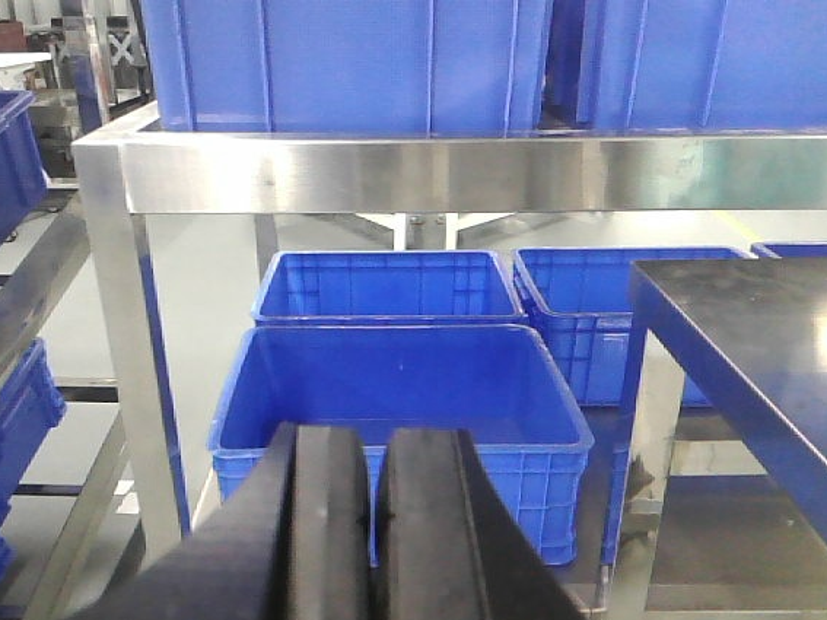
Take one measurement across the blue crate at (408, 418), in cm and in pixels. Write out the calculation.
Physical span ≈ 44.1 cm
Opposite edges: (227, 381), (586, 455)
Apparent span = √((586 − 227)² + (455 − 381)²) = 367 px
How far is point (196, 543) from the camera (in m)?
0.083
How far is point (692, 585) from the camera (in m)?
0.831
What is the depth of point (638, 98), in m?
0.628
